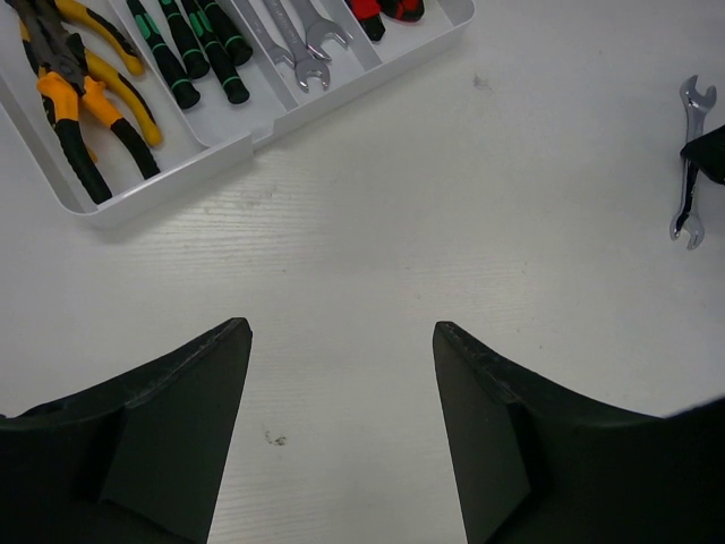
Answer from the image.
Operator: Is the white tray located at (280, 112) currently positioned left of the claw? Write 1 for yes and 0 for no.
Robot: 1
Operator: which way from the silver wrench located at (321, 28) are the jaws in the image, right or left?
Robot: Right.
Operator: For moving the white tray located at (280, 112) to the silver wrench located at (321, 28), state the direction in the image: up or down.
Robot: Up.
